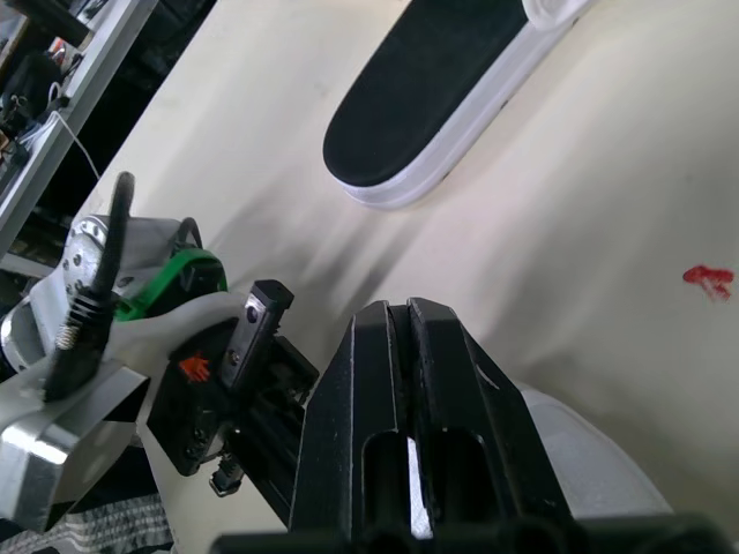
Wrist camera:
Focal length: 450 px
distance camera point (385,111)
0.235 meters.
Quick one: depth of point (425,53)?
0.227 meters.
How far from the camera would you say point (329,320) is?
0.244 meters.
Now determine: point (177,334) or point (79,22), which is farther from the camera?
Point (79,22).
